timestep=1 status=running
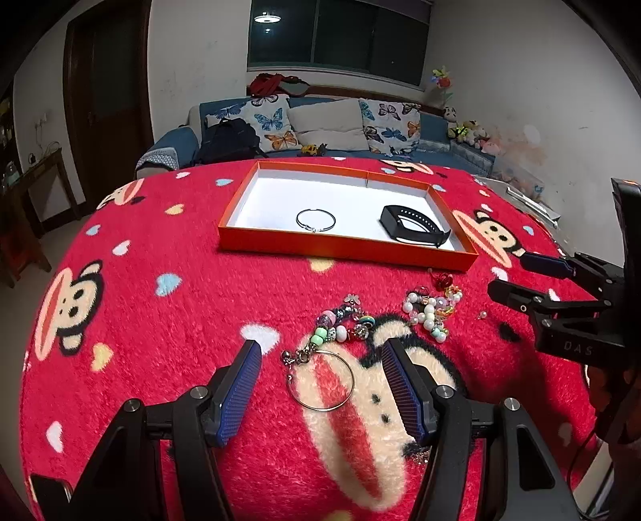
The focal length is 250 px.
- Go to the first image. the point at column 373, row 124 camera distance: 1.627 m.
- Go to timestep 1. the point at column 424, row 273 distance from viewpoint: 0.268 m.
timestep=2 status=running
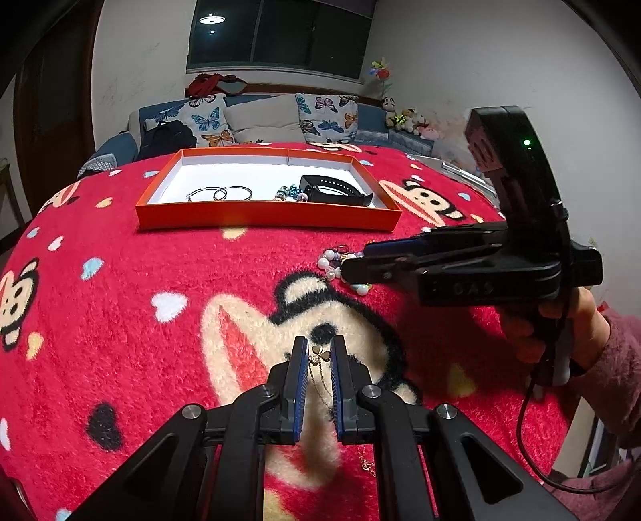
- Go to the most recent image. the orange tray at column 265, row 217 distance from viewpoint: 0.245 m.
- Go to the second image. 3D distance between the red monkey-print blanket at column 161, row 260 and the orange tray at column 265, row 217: 0.114 m.
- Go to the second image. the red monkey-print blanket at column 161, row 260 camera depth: 0.193 m.
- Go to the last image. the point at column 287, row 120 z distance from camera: 1.590 m.
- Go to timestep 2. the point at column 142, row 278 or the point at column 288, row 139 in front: The point at column 142, row 278.
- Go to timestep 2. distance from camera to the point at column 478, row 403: 0.144 m.
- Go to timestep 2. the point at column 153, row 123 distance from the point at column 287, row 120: 0.997 m.
